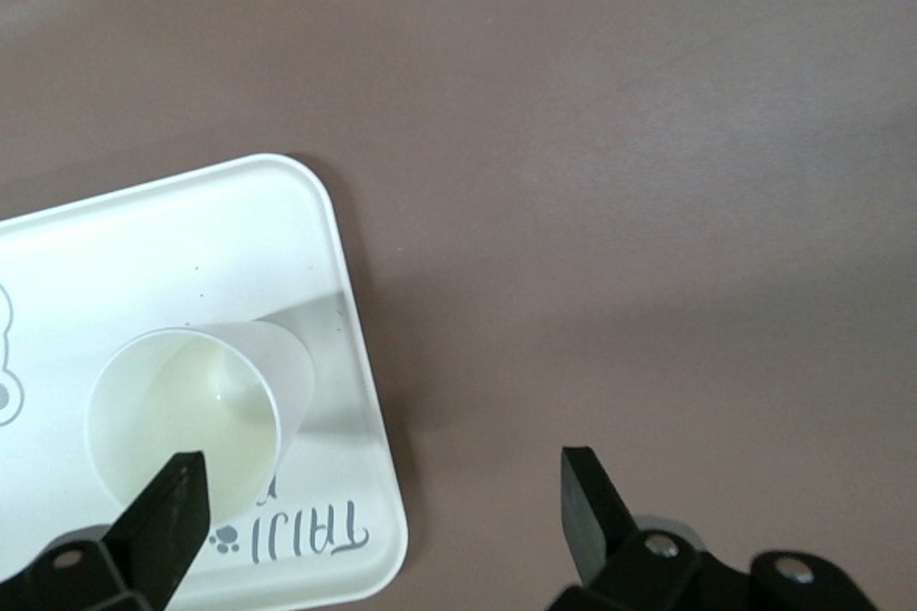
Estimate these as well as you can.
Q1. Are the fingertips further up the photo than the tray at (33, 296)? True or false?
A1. false

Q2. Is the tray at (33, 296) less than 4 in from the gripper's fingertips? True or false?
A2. false

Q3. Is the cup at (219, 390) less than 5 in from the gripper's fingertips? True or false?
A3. false

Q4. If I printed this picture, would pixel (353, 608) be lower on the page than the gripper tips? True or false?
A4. true

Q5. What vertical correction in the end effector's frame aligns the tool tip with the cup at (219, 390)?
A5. down: 1.3 in

